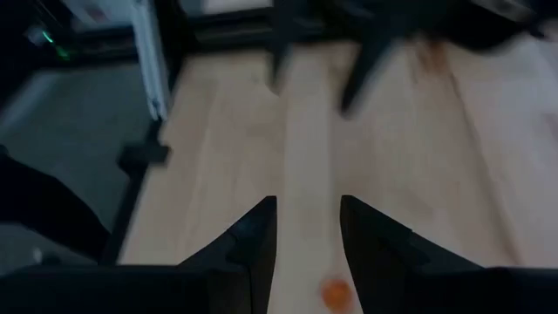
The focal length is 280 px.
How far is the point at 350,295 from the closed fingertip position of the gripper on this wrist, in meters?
0.143

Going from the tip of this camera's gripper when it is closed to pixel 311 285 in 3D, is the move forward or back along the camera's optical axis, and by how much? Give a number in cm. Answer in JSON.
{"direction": "forward", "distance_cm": 11.4}

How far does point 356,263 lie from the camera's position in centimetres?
8.8

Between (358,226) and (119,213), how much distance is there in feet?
0.881

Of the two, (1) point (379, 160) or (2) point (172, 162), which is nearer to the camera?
(1) point (379, 160)

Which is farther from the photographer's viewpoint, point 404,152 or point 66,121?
point 66,121

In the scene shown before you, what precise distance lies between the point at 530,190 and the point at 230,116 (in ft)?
0.943

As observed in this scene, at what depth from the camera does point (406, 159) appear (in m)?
0.265

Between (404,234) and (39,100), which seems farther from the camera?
(39,100)

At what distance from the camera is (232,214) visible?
0.860ft

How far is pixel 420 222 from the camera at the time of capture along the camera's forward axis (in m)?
0.235

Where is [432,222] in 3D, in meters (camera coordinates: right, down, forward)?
(0.126, 0.053, 0.234)

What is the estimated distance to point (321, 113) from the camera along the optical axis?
304mm

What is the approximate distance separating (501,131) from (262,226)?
28.7 centimetres

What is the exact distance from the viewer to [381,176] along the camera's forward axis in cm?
26.0

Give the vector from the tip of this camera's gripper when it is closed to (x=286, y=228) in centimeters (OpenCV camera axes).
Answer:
(-0.5, 4.2, 14.0)

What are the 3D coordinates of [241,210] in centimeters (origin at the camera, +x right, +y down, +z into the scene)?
(-3.6, 4.8, 26.3)

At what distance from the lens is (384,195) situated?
251 mm

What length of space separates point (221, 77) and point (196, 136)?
89mm

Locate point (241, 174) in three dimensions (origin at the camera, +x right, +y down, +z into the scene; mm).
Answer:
(-38, 15, 282)

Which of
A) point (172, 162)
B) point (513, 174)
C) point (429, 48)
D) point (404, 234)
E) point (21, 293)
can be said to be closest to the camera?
point (21, 293)

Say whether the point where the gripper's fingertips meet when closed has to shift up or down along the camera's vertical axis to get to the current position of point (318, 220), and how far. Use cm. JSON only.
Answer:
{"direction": "down", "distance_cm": 3.5}

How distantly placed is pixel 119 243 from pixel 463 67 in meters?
0.395

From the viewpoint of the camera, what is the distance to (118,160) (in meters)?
0.311

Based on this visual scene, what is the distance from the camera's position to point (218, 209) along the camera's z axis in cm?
26.6

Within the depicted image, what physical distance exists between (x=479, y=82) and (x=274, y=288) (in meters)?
0.290

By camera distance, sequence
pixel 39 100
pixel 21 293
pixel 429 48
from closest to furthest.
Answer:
pixel 21 293, pixel 429 48, pixel 39 100
